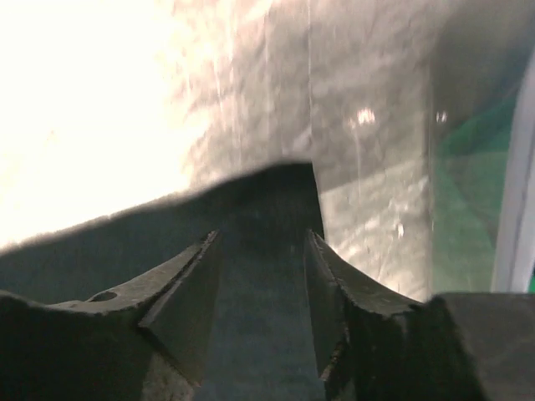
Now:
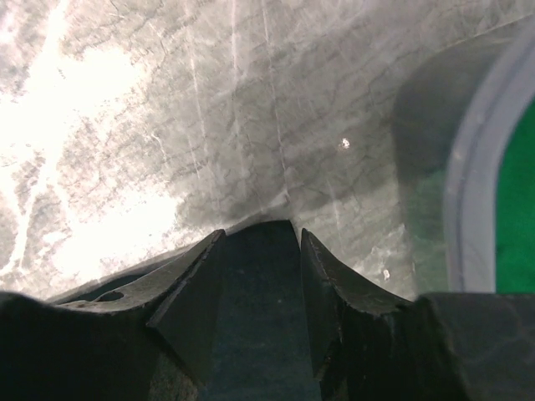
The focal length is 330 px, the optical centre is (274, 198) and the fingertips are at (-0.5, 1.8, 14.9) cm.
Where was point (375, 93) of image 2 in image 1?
[415, 30]
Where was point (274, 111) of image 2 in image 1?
[307, 40]
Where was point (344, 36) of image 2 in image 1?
out of view
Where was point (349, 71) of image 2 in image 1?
[391, 2]
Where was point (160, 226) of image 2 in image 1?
[176, 160]
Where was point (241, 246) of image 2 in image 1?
[259, 188]
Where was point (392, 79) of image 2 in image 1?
[435, 15]
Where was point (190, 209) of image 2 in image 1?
[209, 143]
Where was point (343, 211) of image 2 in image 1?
[366, 159]
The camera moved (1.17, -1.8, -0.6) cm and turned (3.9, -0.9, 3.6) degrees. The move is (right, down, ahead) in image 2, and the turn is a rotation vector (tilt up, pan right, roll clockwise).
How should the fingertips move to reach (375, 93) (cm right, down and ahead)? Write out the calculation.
Match in image 1: (415, 30)
Lens distortion: small
Corrected for the turn = (415, 30) rotated by (-3.9, 0.9, -3.6) degrees = (407, 48)
Parallax in y = 48 - 93 = -45 px
Pixels from centre = 48 - 198 = -150 px
Depth = (focal length · move down - pixels from centre · move ahead) / parallax = (330 · (-1.8) - (-150) · (-0.6)) / (-45) = (-594 - 90) / (-45) = -684 / (-45) = 15.2 cm
Right of the camera = (x - centre x) · depth / focal length = (375 - 274) · 15.2 / 330 = 4.7 cm
Down from the camera = (y - centre y) · depth / focal length = (93 - 198) · 15.2 / 330 = -4.8 cm
Offset = (right, down, depth) - fingertips = (4.7, -4.8, 15.2) - (-0.5, 1.8, 14.9) = (5.2, -6.6, 0.3) cm
Would the fingertips close on that exact spot? no
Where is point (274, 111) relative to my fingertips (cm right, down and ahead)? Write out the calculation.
Match in image 1: (307, 40)
Lens distortion: small
Corrected for the turn = (307, 40) rotated by (-3.9, 0.9, -3.6) degrees = (302, 65)
Parallax in y = 65 - 111 = -46 px
Pixels from centre = 65 - 198 = -133 px
Depth = (focal length · move down - pixels from centre · move ahead) / parallax = (330 · (-1.8) - (-133) · (-0.6)) / (-46) = (-594 - 79.8) / (-46) = -673.8 / (-46) = 14.6 cm
Right of the camera = (x - centre x) · depth / focal length = (274 - 274) · 14.6 / 330 = 0.0 cm
Down from the camera = (y - centre y) · depth / focal length = (111 - 198) · 14.6 / 330 = -3.8 cm
Offset = (right, down, depth) - fingertips = (0.0, -3.8, 14.6) - (-0.5, 1.8, 14.9) = (0.5, -5.6, -0.3) cm
Would the fingertips close on that exact spot? no
